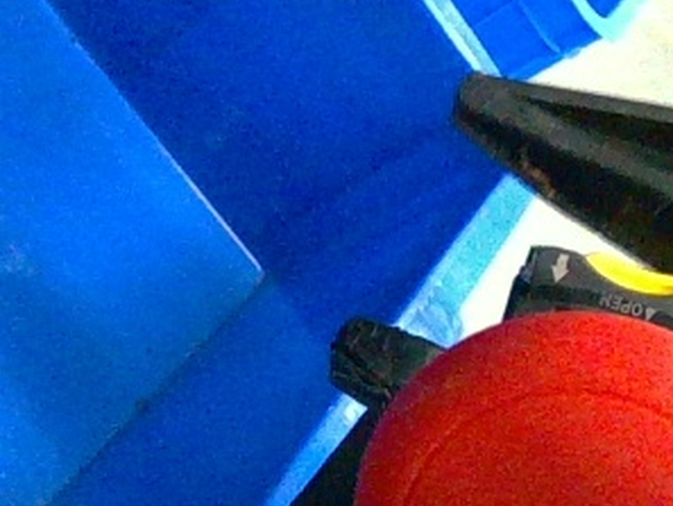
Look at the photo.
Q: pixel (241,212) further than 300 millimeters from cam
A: Yes
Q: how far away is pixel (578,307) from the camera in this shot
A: About 97 millimeters
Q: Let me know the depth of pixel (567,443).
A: About 68 millimeters
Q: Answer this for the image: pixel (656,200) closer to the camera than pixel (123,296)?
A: Yes
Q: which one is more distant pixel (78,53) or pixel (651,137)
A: Pixel (78,53)
